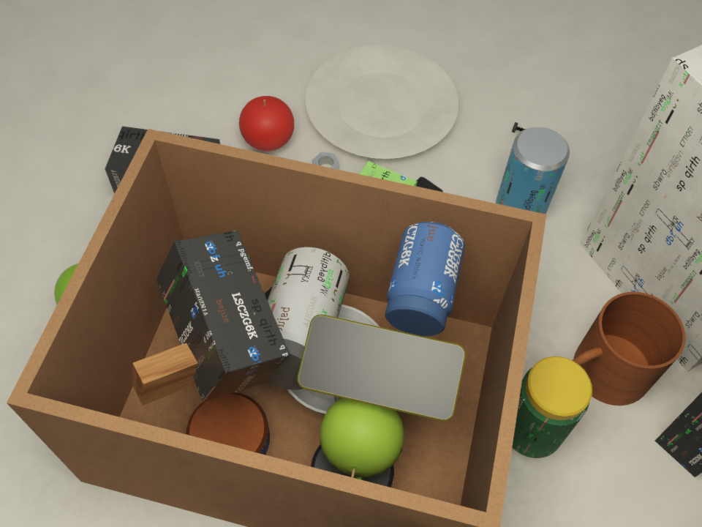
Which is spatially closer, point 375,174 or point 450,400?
point 450,400

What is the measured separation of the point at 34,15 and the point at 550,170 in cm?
80.9

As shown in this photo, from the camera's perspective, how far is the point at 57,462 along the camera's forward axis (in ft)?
2.706

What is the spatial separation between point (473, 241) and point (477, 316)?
0.149 meters

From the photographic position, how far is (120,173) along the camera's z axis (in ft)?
3.097

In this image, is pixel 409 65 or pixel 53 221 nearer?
pixel 53 221

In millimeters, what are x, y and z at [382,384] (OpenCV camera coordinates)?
(30, 112, 725)

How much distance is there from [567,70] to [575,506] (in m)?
0.635

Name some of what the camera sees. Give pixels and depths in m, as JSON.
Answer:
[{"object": "block", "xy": [164, 373], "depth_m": 0.693}, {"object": "plate", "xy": [382, 102], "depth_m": 1.098}]

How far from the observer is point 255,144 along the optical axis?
101.7 centimetres

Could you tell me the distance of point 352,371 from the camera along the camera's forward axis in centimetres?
73.0

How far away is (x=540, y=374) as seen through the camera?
753mm

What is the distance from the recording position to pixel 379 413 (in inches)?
28.89

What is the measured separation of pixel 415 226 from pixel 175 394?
0.336 m

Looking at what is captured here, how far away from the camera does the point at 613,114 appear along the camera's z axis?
3.613ft

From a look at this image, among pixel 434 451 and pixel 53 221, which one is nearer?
pixel 434 451

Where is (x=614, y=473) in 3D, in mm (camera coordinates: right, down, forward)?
(281, 224, 831)

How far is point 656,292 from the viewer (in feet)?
2.905
